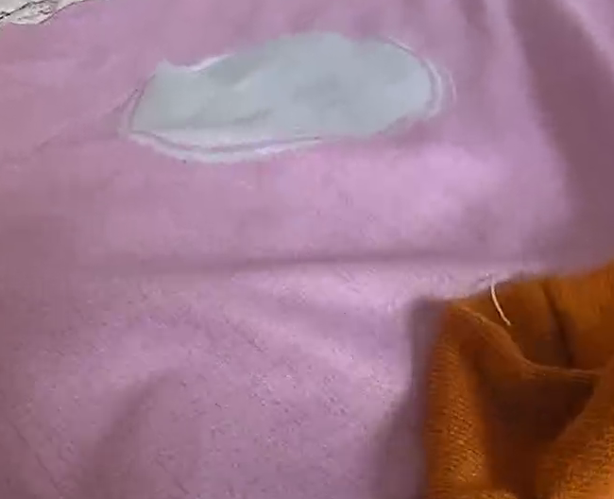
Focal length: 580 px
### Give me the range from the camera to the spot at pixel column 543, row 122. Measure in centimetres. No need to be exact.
around 24 cm

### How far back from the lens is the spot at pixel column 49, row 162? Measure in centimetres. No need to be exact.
around 24 cm

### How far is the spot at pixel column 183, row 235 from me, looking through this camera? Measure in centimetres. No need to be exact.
around 19 cm

